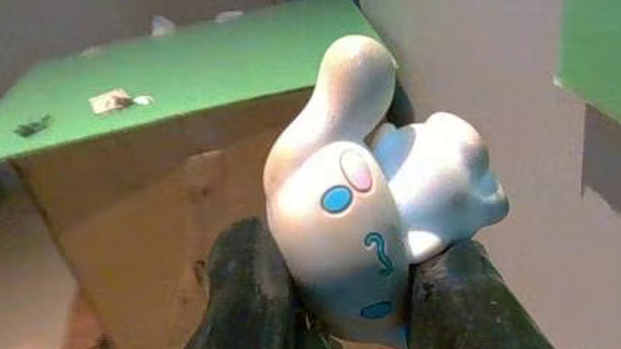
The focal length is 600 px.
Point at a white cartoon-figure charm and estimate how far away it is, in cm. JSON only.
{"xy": [355, 212], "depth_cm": 8.2}
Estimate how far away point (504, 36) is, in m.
0.433
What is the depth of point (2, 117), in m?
0.861
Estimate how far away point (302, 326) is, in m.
0.090
